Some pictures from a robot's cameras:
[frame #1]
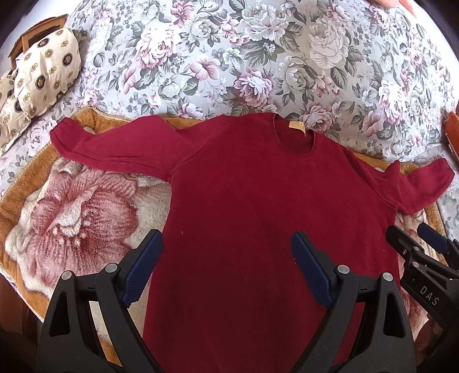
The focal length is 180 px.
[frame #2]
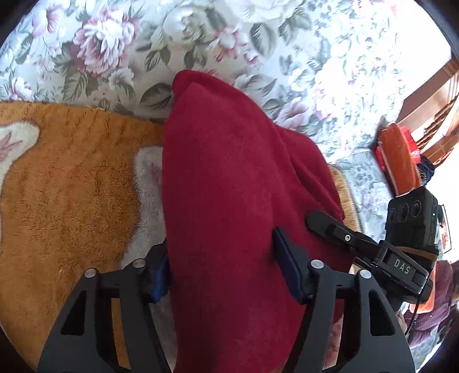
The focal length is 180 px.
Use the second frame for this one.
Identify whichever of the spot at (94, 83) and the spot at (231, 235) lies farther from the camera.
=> The spot at (94, 83).
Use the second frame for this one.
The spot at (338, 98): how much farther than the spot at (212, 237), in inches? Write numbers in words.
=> Eight inches.
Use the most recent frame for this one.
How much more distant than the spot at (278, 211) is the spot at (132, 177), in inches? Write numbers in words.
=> One inch.
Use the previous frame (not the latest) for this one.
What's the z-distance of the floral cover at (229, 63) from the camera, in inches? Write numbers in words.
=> Twelve inches.
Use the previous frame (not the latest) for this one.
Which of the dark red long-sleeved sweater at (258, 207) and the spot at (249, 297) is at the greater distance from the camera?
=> The dark red long-sleeved sweater at (258, 207).
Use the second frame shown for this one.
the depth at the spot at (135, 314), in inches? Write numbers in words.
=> Two inches.
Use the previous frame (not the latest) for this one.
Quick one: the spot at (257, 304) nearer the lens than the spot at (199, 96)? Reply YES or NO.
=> YES.
